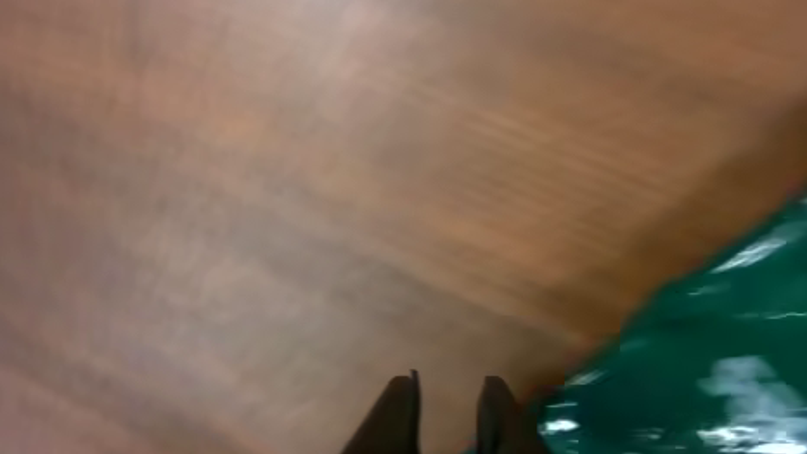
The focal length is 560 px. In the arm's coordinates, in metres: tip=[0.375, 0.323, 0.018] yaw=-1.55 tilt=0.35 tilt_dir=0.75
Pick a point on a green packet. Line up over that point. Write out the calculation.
Green packet: pixel (797, 387)
Spot straight below the gripper: (481, 329)
Error right in the picture ≈ 0.059 m
Error up in the picture ≈ 0.002 m
Picture right, in the arm's axes = (cos(yaw), sin(yaw)) = (cos(-1.55), sin(-1.55)) = (0.021, -1.000)
Picture up, in the arm's axes = (-sin(yaw), cos(yaw)) = (1.000, 0.021)
Move = error right · picture right + error up · picture up = 0.059 · (0.021, -1.000) + 0.002 · (1.000, 0.021) = (0.003, -0.059) m
Target = tip + move = (0.375, 0.323) + (0.003, -0.059) = (0.378, 0.264) m
Distance to move = √(0.003² + (-0.059)²) = 0.059 m
Lined up to begin with (within 0.02 m)? 0.059 ≥ 0.02, so no
